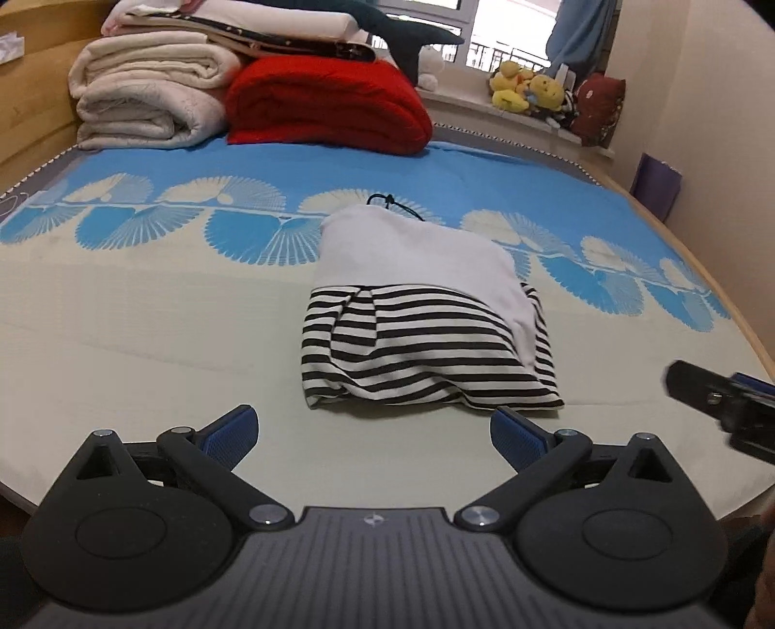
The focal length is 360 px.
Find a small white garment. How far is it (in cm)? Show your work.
Position in the image: (369, 245)
Opposite edges: (322, 233), (534, 314)
Apparent size = √((534 - 322)² + (314 - 233)²) = 227 px
True size ≈ 27.6 cm
Distance from the camera = focal length · true size / apparent size = 360 · 27.6 / 227 = 43.8 cm
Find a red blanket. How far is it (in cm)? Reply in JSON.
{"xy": [284, 99], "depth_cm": 79.3}
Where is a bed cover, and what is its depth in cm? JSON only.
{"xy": [157, 276], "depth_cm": 43.5}
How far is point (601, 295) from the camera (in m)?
0.573
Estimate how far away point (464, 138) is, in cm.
123.2
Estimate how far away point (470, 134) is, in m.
1.306
